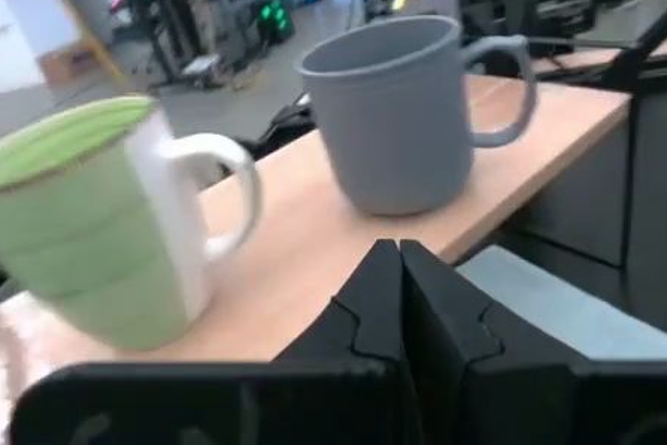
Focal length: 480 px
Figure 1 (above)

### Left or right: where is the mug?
left

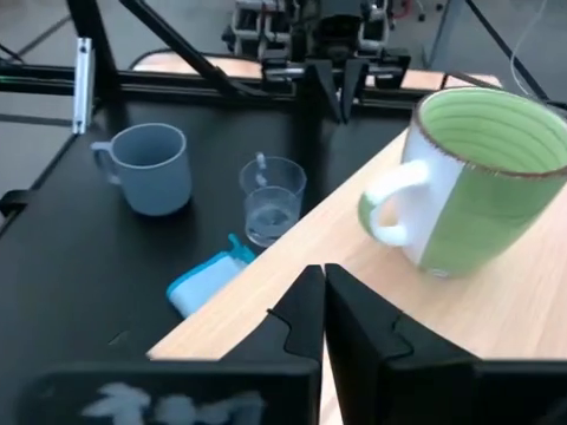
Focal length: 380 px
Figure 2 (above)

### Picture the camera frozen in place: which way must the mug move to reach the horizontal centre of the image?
left

